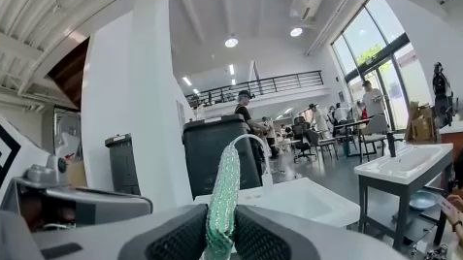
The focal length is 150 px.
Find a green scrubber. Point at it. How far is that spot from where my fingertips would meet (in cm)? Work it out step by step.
Where the fingertips would meet: pixel (213, 204), depth ≈ 10.7 cm
Green scrubber: pixel (224, 189), depth ≈ 10.8 cm
Forward = object depth − fingertip depth = 10.8 − 10.7 = 0.1 cm
Right of the fingertips ≈ 0.9 cm
Down from the fingertips ≈ -1.2 cm
Straight-line distance = √(forward² + right² + down²) = √(0.1² + 0.9² + (-1.2)²) = 1.5 cm
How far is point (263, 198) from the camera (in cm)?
73.7
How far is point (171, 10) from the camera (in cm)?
373.6
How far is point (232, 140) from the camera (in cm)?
113.2
